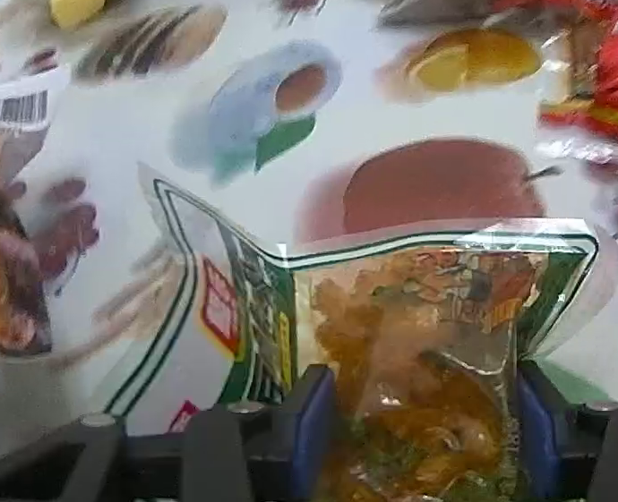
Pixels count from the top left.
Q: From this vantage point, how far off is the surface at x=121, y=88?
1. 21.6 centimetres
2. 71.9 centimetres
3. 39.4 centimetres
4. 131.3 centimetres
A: 3. 39.4 centimetres
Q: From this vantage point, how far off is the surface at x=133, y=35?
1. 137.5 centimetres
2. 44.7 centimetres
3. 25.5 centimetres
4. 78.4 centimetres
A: 2. 44.7 centimetres
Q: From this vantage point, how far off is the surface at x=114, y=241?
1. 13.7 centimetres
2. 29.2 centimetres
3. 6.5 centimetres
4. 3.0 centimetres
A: 2. 29.2 centimetres
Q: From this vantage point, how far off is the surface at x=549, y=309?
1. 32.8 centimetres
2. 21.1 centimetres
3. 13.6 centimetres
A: 3. 13.6 centimetres
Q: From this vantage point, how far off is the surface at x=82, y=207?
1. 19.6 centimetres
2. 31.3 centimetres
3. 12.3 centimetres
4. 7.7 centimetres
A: 2. 31.3 centimetres
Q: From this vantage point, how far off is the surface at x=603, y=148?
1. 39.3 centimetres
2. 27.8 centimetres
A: 2. 27.8 centimetres
